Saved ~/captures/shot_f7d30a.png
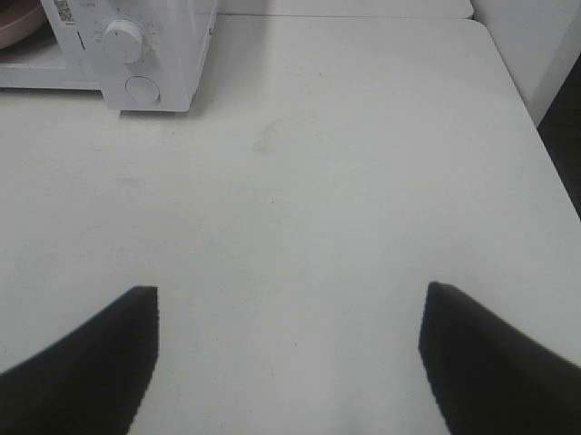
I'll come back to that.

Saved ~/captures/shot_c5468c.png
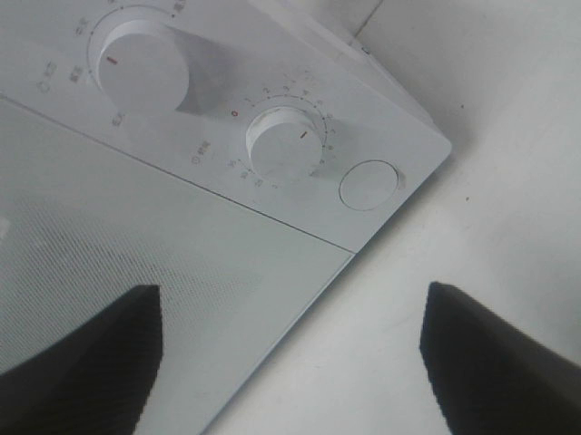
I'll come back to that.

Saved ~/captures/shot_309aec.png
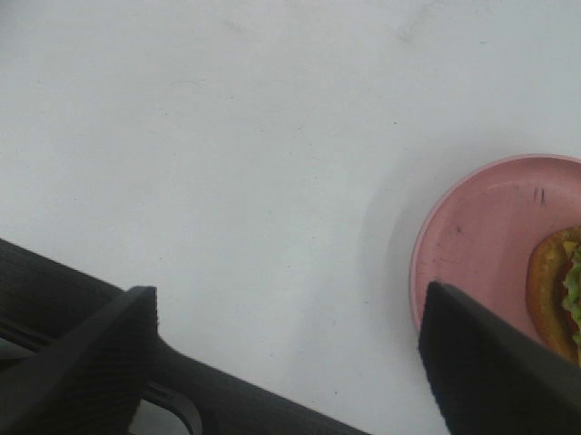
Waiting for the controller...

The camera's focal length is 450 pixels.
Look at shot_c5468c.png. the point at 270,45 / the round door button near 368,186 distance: 10.0 centimeters
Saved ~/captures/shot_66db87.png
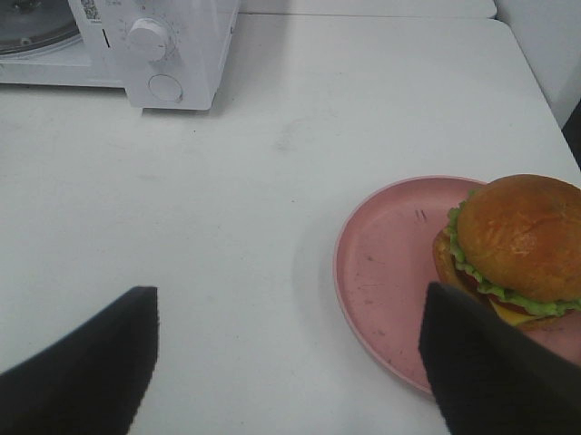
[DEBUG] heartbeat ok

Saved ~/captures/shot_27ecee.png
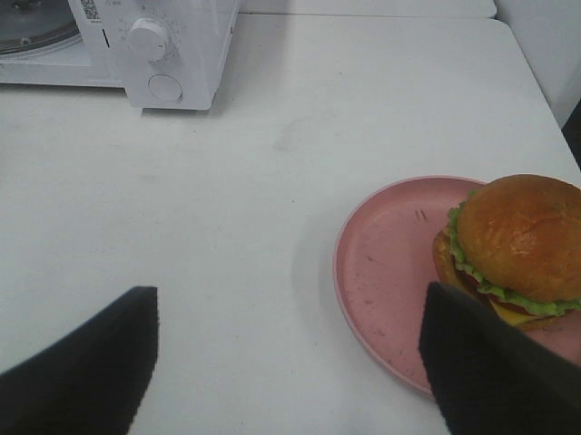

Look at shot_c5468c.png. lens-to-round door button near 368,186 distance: 26.3 centimeters
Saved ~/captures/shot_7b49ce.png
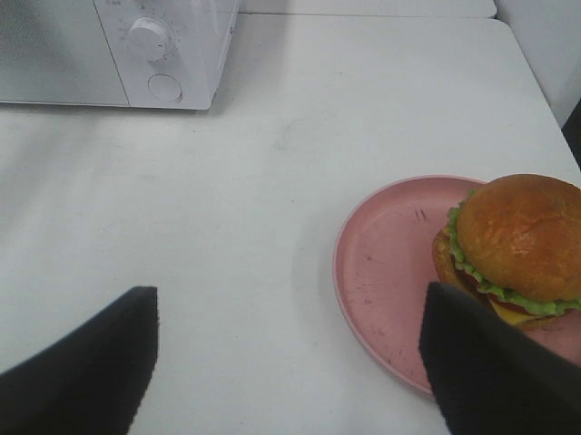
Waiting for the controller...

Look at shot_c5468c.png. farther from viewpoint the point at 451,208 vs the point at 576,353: the point at 451,208
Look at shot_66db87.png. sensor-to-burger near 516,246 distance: 31.1 centimeters
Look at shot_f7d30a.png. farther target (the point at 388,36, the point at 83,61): the point at 388,36
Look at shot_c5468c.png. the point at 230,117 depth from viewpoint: 22.3 centimeters
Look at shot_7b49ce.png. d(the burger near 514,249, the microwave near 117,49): 40.3 centimeters
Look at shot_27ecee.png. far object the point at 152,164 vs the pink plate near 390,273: the point at 152,164
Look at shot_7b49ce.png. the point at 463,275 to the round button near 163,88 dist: 35.5 centimeters
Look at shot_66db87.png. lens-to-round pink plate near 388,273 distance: 40.2 centimeters
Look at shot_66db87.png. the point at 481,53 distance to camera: 61.8 centimeters
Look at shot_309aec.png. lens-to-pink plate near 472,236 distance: 34.9 centimeters
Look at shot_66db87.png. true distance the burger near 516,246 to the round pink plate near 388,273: 11.8 centimeters
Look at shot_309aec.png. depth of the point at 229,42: 37.3 centimeters
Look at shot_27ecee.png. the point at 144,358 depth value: 10.8 centimeters
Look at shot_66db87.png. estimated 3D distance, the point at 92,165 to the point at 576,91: 55.0 centimeters
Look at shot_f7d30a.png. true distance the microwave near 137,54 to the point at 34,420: 42.6 centimeters
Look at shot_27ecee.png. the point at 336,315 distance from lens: 38.2 centimeters
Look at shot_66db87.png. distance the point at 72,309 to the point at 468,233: 32.7 centimeters
